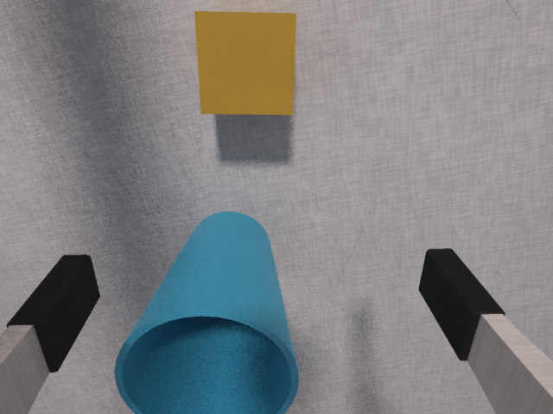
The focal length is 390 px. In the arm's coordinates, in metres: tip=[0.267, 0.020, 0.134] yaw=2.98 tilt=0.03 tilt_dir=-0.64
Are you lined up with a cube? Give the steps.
Cube: at (245, 62)
Going straight down, the gripper lands at: (264, 157)
Gap right in the image ≈ -0.007 m
Gap up in the image ≈ 0.058 m
Image right, in the arm's axes = (cos(yaw), sin(yaw)) = (cos(2.98), sin(2.98)) = (-0.987, 0.161)
Image up, in the arm's axes = (-sin(yaw), cos(yaw)) = (-0.161, -0.987)
Move = gap right × image right + gap up × image up = -0.007 × (-0.987, 0.161) + 0.058 × (-0.161, -0.987) = (-0.002, -0.058) m
Target = tip + move = (0.267, 0.020) + (-0.002, -0.058) = (0.265, -0.038) m
Length of the move = √((-0.002)² + (-0.058)²) = 0.058 m
Lined up (within 0.02 m)? 0.058 ≥ 0.02, so no
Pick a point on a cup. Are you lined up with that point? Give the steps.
Cup: at (212, 346)
Going straight down, the gripper lands at: (264, 157)
Gap right in the image ≈ -0.031 m
Gap up in the image ≈ -0.092 m
Image right, in the arm's axes = (cos(yaw), sin(yaw)) = (cos(2.98), sin(2.98)) = (-0.987, 0.161)
Image up, in the arm's axes = (-sin(yaw), cos(yaw)) = (-0.161, -0.987)
Move = gap right × image right + gap up × image up = -0.031 × (-0.987, 0.161) + (-0.092) × (-0.161, -0.987) = (0.045, 0.086) m
Target = tip + move = (0.267, 0.020) + (0.045, 0.086) = (0.312, 0.106) m
Length of the move = √(0.045² + 0.086²) = 0.097 m
Lined up (within 0.02 m)? 0.097 ≥ 0.02, so no
